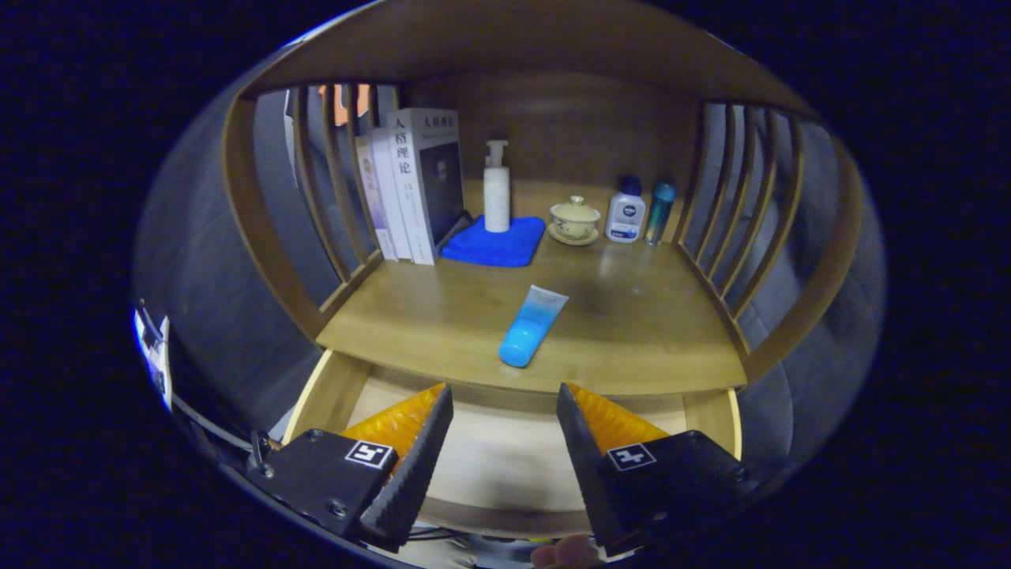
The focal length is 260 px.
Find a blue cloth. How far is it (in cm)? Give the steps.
Position in the image: (479, 247)
Opposite edges: (450, 239), (539, 242)
Span in the image = sqrt((539 - 450)^2 + (242 - 239)^2) = 89 px
Real span: about 14.0 cm
Depth = focal length * real span / span in the image = 260 * 14.0 / 89 = 40.9 cm
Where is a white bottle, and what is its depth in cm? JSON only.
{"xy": [626, 212], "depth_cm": 38.0}
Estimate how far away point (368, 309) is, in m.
0.29
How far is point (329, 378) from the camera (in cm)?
23.3
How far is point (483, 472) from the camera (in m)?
0.23
